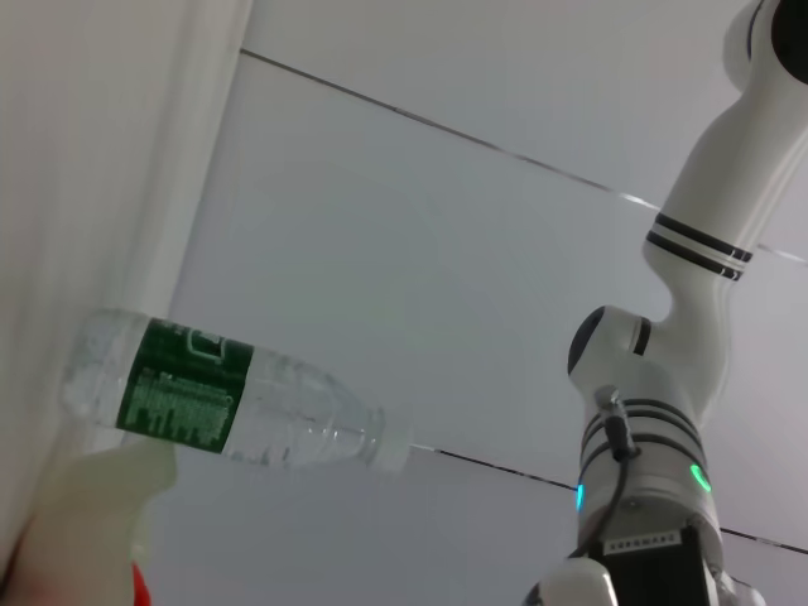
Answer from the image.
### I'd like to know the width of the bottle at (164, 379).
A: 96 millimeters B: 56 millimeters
B

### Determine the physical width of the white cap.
18 millimeters

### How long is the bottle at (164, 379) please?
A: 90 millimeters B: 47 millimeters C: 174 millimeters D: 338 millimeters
C

